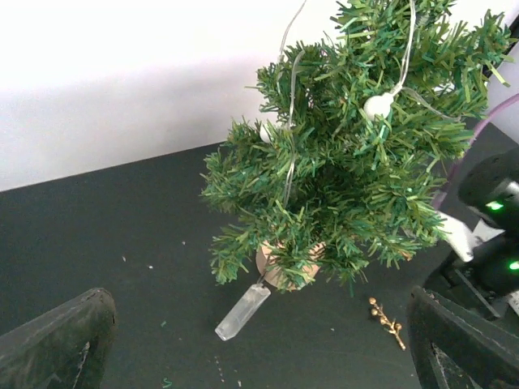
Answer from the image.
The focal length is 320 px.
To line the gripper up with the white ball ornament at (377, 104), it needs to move 6.8 centimetres to the right.
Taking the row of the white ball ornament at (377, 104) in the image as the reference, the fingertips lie below it.
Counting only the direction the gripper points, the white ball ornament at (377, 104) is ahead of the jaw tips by 12.5 centimetres.
